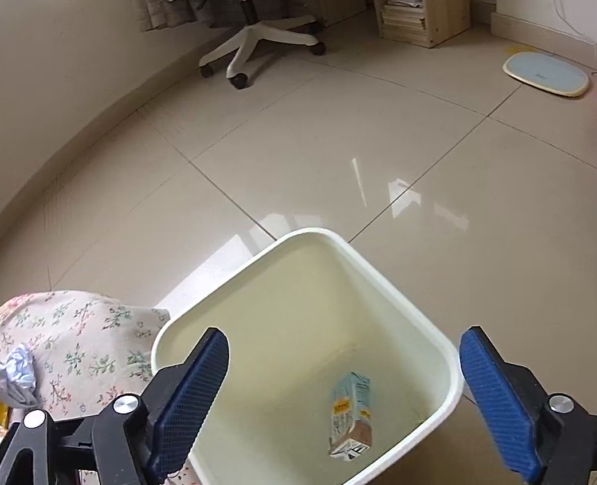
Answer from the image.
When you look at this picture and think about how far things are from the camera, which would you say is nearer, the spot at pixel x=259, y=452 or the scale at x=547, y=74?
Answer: The spot at pixel x=259, y=452
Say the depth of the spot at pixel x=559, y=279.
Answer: 18.4 inches
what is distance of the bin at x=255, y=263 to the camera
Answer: 13.3 inches
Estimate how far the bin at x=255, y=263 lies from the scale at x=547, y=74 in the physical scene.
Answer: 40.9 inches
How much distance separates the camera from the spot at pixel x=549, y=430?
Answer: 2.3 inches
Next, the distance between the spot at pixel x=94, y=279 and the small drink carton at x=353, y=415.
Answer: 30.5 inches
